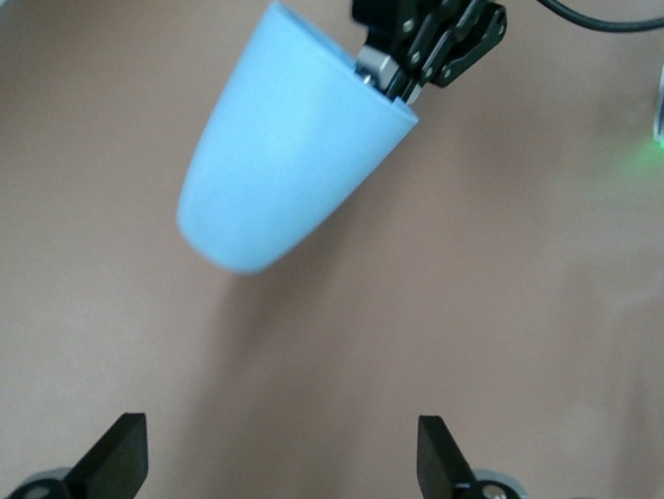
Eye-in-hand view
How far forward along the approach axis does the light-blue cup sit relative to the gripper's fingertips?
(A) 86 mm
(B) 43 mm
A
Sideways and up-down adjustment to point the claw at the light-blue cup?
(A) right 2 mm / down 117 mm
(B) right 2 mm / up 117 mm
B
